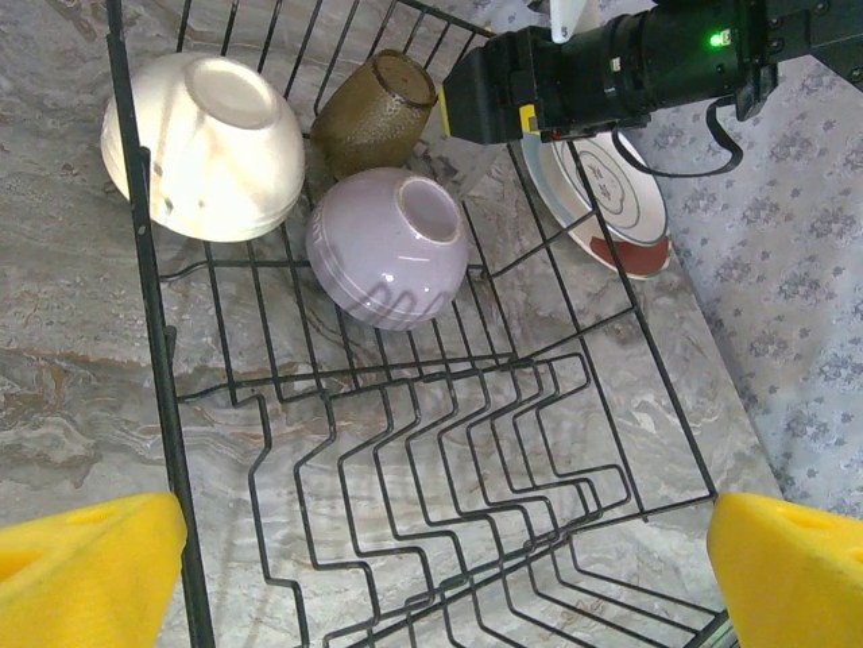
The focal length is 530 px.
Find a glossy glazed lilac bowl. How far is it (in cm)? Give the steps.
Location: (384, 236)
Opposite edges: (315, 209), (460, 282)
Apparent size = sqrt((460 - 315)**2 + (282 - 209)**2) = 162 px
Actual size ~ 10.5 cm
Distance from the camera = focal length * actual size / apparent size = 530 * 10.5 / 162 = 34.4 cm
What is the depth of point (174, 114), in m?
0.269
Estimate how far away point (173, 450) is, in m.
0.177
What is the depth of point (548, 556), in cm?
40.1
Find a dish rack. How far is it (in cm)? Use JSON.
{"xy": [492, 527], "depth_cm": 38.2}
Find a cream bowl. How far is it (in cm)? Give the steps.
Location: (220, 134)
Opposite edges: (209, 55), (235, 240)
Apparent size = sqrt((235 - 209)**2 + (240 - 55)**2) = 187 px
Actual size ~ 10.0 cm
Distance from the camera = focal length * actual size / apparent size = 530 * 10.0 / 187 = 28.3 cm
